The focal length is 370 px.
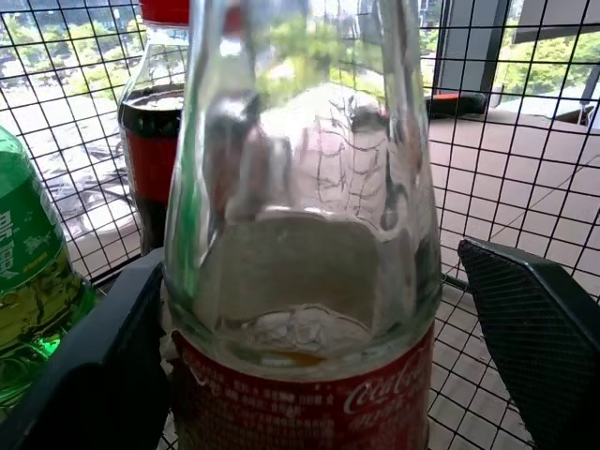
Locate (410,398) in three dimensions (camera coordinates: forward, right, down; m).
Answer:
(0.065, 0.020, 0.031)

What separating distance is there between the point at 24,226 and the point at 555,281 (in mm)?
155

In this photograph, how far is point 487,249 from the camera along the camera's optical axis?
88 mm

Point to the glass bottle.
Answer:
[300, 233]

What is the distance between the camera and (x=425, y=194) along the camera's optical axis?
0.231 ft

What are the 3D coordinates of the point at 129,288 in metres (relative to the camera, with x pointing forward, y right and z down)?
(0.070, -0.032, 0.012)

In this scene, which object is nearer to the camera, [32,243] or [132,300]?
[132,300]

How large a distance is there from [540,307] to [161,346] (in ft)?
0.235

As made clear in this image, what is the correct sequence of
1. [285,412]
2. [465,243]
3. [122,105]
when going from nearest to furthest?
[285,412]
[465,243]
[122,105]

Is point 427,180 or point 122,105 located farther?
point 122,105

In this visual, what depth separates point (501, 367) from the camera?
8.0 centimetres

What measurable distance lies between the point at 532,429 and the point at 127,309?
7.8 centimetres

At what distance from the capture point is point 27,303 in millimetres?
135

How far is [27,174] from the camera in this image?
12.9cm

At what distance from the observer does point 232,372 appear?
59mm

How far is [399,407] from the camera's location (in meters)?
0.064

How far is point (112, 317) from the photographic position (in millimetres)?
63
